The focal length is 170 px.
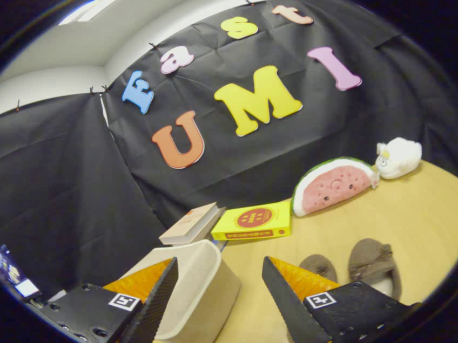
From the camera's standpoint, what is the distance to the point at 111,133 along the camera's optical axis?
116.7cm

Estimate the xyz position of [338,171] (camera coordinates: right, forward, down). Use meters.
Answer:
(0.352, 0.478, -0.007)

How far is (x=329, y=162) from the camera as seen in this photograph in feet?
1.722

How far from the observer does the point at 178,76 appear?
91.9 centimetres

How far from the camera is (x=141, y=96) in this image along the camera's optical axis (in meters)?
1.066

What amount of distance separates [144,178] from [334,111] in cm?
120.2

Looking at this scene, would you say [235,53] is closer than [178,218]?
Yes

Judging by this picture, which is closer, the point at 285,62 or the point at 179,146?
the point at 285,62

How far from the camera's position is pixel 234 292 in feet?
0.896

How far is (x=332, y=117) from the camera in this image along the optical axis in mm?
698

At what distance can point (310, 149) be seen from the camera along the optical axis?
2.528 ft

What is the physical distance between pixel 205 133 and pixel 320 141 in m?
0.601

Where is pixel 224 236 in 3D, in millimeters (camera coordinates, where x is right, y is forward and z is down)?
(-14, 537, 243)

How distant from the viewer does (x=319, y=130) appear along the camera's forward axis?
2.423ft

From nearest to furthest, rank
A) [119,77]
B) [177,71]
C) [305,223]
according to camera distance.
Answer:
1. [305,223]
2. [177,71]
3. [119,77]

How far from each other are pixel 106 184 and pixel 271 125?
1.096 metres

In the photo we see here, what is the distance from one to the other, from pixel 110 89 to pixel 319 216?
192.3 cm

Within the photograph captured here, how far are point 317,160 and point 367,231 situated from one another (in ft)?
1.747

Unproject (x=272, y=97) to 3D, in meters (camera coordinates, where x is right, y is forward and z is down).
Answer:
(0.215, 0.773, -0.422)

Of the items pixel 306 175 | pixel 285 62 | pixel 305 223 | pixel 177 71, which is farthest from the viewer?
pixel 177 71

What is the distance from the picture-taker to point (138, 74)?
1031mm

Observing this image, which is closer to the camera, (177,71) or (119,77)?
(177,71)

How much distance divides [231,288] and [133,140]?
3.995 ft
